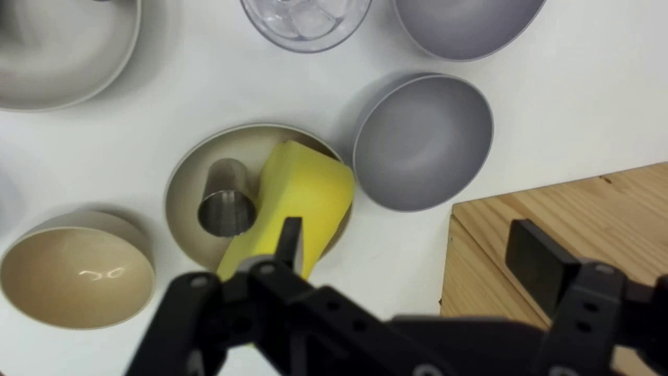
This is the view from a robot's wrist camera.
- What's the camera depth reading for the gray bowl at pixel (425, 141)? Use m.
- 0.512 meters
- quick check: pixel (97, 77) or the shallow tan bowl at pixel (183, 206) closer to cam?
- Pixel (97, 77)
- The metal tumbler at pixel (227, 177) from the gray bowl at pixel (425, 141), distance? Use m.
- 0.261 meters
